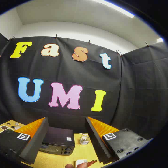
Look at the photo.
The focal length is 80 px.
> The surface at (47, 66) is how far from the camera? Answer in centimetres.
I'd estimate 78.1 cm.
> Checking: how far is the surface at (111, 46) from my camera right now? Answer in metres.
That's 1.201 m.
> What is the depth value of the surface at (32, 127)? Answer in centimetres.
About 7.6 cm.
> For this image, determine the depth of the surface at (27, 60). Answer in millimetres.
Around 704 mm.
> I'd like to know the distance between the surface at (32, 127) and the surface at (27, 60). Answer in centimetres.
Roughly 97.1 cm.
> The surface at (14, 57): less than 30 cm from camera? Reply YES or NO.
NO
